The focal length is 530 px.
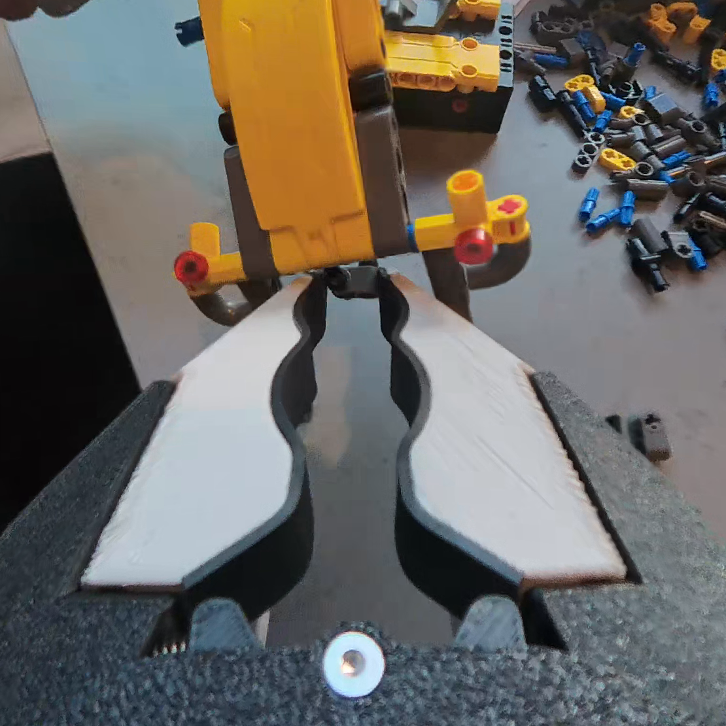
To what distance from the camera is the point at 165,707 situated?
51 millimetres

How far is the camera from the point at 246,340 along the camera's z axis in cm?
10.5

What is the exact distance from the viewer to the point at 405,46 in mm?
204

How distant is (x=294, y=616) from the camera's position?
0.154m

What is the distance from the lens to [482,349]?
0.341ft

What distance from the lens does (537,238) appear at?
0.684 feet

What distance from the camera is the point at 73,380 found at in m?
0.354

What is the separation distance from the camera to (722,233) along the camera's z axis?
0.684ft

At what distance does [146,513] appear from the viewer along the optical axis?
0.237ft
